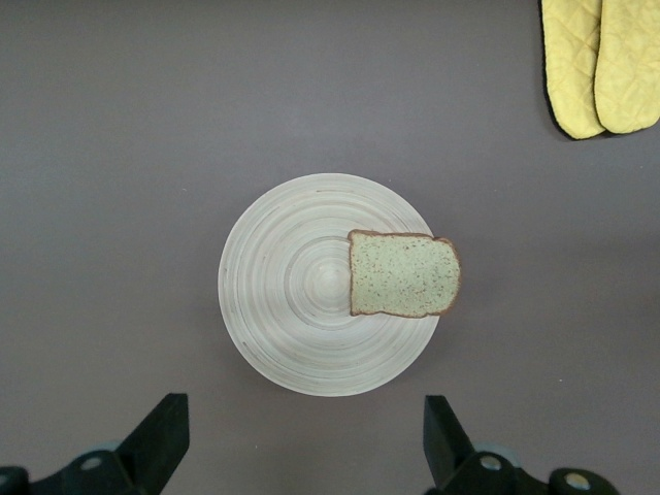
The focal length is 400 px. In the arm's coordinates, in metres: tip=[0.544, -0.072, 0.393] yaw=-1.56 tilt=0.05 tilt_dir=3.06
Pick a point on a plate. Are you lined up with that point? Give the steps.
Plate: at (283, 273)
Going straight down, the gripper lands at: (327, 257)
Offset right in the picture ~ -0.060 m
Offset up in the picture ~ -0.021 m
Picture right, in the arm's axes = (cos(yaw), sin(yaw)) = (cos(-1.56), sin(-1.56)) = (0.011, -1.000)
Picture up, in the arm's axes = (-sin(yaw), cos(yaw)) = (1.000, 0.011)
Move = offset right * picture right + offset up * picture up = -0.060 * (0.011, -1.000) + (-0.021) * (1.000, 0.011) = (-0.022, 0.060) m
Goal = tip + move = (0.544, -0.072) + (-0.022, 0.060) = (0.522, -0.012) m
Distance to move = sqrt((-0.022)**2 + 0.060**2) = 0.064 m
Lined up (within 0.02 m)? 0.064 >= 0.02, so no
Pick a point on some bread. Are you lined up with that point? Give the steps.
Bread: at (404, 273)
Going straight down, the gripper lands at: (327, 257)
Offset right in the picture ~ 0.100 m
Offset up in the picture ~ -0.017 m
Picture right, in the arm's axes = (cos(yaw), sin(yaw)) = (cos(-1.56), sin(-1.56)) = (0.011, -1.000)
Picture up, in the arm's axes = (-sin(yaw), cos(yaw)) = (1.000, 0.011)
Move = offset right * picture right + offset up * picture up = 0.100 * (0.011, -1.000) + (-0.017) * (1.000, 0.011) = (-0.016, -0.100) m
Goal = tip + move = (0.544, -0.072) + (-0.016, -0.100) = (0.528, -0.172) m
Distance to move = sqrt((-0.016)**2 + (-0.100)**2) = 0.101 m
Lined up (within 0.02 m)? 0.101 >= 0.02, so no
